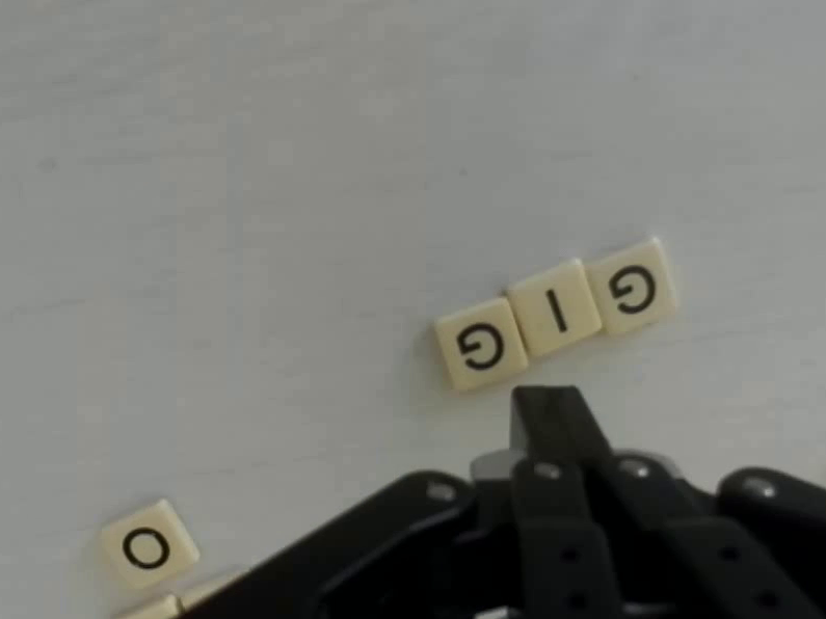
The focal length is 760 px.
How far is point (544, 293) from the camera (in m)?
0.18
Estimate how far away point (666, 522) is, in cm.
10.7
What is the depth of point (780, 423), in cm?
19.7
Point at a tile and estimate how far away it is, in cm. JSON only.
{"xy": [550, 296], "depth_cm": 18.1}
